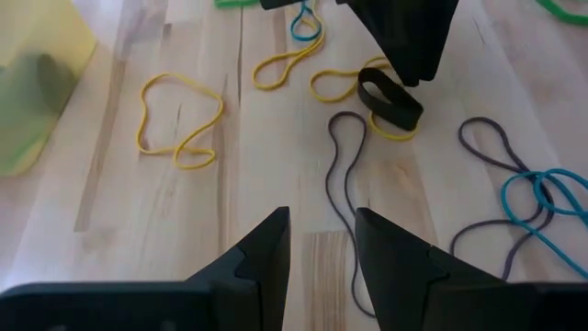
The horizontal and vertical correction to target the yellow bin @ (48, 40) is 23.4 centimetres to the left and 7.3 centimetres up.
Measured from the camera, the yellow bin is 26.5 centimetres away.
